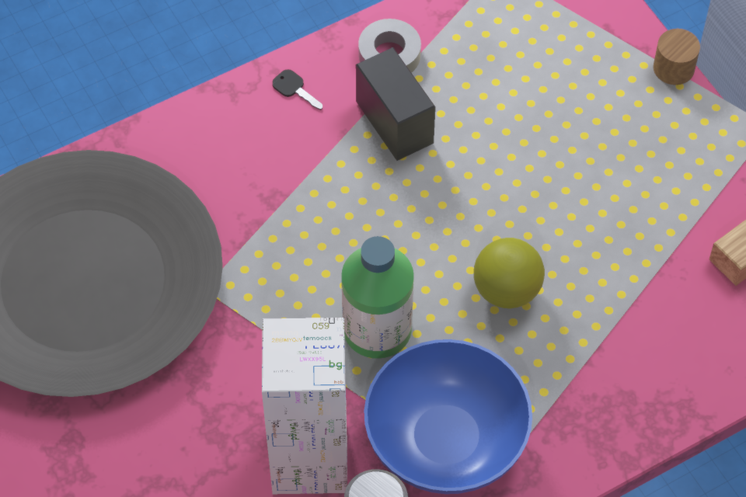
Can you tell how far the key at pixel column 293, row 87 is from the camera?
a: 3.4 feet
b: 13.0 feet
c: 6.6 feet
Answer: c
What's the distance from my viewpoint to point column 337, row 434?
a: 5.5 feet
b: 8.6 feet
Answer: a
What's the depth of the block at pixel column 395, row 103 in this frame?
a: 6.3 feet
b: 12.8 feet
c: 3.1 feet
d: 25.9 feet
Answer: a
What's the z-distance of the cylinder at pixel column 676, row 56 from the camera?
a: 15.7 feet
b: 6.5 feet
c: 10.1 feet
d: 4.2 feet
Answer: b
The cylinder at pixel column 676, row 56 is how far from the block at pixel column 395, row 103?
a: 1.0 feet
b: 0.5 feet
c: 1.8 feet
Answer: a
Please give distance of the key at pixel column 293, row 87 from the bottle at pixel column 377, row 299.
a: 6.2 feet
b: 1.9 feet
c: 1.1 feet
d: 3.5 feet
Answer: c
